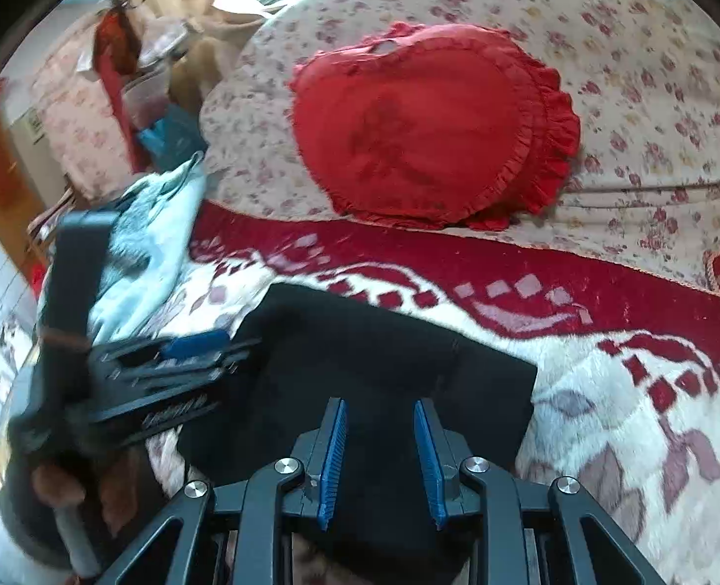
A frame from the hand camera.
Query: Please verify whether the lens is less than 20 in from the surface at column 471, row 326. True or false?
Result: true
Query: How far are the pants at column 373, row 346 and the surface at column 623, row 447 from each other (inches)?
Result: around 6.9 in
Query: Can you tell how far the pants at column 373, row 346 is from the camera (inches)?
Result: around 6.9 in
